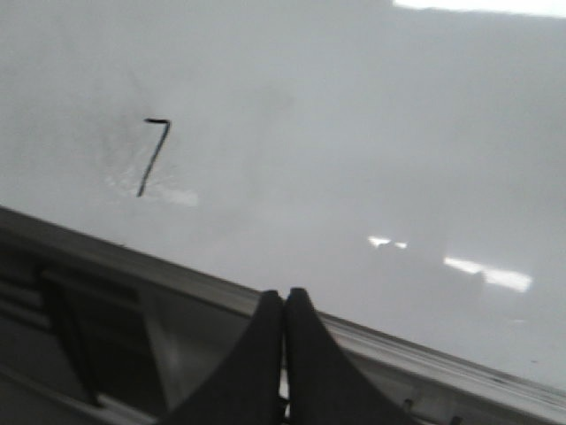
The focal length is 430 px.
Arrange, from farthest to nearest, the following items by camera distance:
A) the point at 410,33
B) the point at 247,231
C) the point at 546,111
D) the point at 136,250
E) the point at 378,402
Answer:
the point at 136,250 → the point at 247,231 → the point at 410,33 → the point at 546,111 → the point at 378,402

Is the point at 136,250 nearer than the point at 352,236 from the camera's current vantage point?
No

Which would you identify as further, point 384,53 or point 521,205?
point 384,53

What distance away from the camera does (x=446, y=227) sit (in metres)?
0.267

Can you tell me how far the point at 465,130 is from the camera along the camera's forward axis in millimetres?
264

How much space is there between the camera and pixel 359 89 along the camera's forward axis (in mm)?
286

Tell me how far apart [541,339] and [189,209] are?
9.56 inches

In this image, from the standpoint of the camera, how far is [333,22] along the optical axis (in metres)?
0.291

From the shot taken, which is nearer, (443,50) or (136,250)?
(443,50)

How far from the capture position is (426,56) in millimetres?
272

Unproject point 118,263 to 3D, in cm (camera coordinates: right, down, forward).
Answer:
(-13.0, 4.7, 33.9)

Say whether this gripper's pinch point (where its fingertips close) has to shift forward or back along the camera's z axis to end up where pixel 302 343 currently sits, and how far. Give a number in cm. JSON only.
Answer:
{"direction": "back", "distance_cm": 3.2}

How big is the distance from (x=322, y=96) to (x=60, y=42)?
0.237 metres

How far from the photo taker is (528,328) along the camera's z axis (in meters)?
0.252

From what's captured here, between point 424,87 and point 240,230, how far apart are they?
0.156 m

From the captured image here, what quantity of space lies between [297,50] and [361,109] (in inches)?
2.46

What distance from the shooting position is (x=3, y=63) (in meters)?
0.388

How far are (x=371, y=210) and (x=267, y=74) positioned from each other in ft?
0.397

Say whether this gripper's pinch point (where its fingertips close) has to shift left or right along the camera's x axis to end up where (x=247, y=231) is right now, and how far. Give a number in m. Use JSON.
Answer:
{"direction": "left", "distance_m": 0.029}

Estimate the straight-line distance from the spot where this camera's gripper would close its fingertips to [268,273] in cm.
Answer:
18.7

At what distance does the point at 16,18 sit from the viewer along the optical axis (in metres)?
0.385

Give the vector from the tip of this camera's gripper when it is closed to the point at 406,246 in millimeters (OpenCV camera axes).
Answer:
(75, -5, 157)

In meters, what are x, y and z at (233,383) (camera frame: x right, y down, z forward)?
(-0.009, 0.030, 0.072)

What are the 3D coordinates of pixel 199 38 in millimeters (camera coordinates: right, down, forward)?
(-65, -123, 326)

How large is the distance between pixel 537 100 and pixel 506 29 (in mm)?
46

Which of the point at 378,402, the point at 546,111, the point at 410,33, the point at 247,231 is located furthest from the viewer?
the point at 247,231

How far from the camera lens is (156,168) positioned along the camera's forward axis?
0.336 meters
